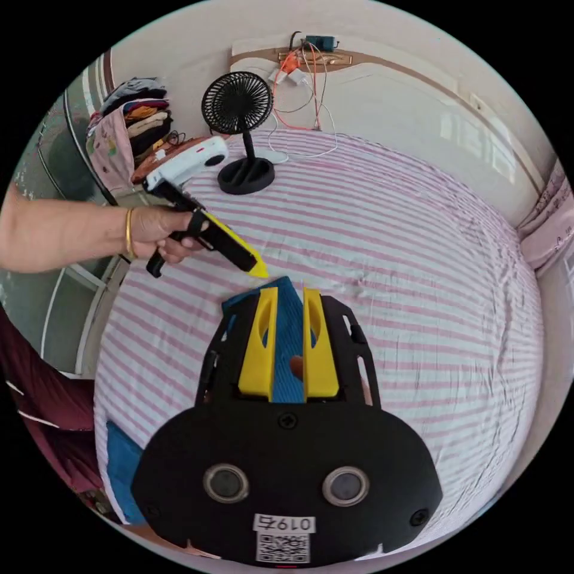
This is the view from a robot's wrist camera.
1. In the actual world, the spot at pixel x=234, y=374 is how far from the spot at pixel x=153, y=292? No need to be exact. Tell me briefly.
roughly 14 inches
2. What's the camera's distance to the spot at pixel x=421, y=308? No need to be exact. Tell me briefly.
11 inches from the camera.
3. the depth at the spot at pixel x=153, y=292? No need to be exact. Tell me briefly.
It's 11 inches away.
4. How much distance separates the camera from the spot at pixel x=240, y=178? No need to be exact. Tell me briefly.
About 16 inches.
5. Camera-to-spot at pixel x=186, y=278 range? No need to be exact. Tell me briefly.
I'd estimate 12 inches.
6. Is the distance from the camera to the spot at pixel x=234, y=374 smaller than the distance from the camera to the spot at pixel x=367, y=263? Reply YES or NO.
YES.
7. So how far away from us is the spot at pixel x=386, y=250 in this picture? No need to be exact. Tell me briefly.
About 13 inches from the camera.
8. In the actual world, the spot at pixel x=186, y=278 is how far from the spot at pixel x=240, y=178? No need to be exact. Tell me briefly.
My estimate is 12 inches.
